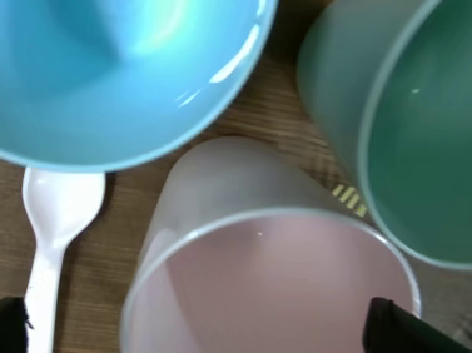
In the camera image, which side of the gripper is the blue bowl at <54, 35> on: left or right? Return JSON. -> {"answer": "left"}
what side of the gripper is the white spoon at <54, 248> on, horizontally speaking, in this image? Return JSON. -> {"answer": "left"}
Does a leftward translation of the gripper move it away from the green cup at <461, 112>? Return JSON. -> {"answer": true}
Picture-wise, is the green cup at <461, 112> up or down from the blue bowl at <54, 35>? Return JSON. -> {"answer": "down"}
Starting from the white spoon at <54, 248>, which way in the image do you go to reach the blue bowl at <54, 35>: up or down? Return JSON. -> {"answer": "up"}
